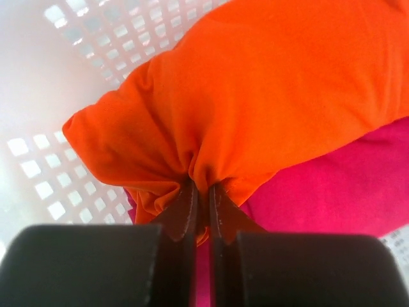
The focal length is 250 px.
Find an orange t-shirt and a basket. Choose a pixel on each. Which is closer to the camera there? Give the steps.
Orange t-shirt: pixel (269, 90), depth ≈ 13.1 cm
Basket: pixel (38, 167), depth ≈ 19.6 cm
Depths: 13.1 < 19.6
Closer: orange t-shirt
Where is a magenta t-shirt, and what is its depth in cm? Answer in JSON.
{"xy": [332, 185], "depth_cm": 18.3}
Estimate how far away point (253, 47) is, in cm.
13.1
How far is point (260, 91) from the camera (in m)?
0.129
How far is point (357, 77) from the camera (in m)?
0.144
